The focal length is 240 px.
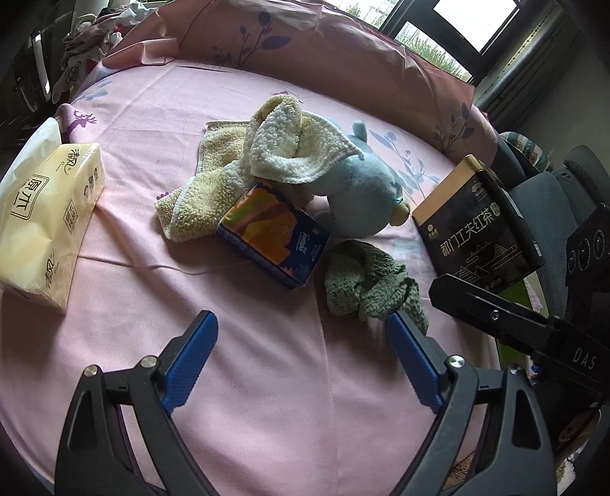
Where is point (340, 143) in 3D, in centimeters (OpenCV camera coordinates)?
(2.3, -7.1, 14.4)

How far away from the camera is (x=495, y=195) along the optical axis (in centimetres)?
18.0

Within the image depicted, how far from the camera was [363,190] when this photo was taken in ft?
0.519

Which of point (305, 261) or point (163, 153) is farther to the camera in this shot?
point (163, 153)

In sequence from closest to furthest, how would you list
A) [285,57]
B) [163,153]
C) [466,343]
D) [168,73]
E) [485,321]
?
[485,321] < [163,153] < [466,343] < [168,73] < [285,57]

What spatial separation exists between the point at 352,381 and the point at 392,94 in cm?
60.6

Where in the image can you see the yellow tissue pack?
[42, 213]

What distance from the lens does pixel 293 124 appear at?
0.159 metres

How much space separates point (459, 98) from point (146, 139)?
2.485 feet

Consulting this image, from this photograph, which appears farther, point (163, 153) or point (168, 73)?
point (168, 73)

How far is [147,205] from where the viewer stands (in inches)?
6.32

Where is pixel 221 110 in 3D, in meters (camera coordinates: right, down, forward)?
(-0.114, -0.189, 0.261)

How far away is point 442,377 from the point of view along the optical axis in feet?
0.207

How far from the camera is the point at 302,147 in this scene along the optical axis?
17.4cm

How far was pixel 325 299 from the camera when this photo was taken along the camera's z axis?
0.594ft

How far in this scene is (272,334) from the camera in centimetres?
15.2

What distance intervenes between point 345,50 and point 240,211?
502 millimetres

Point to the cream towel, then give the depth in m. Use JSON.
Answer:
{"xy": [267, 160], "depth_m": 0.139}

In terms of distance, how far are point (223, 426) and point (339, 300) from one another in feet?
0.388
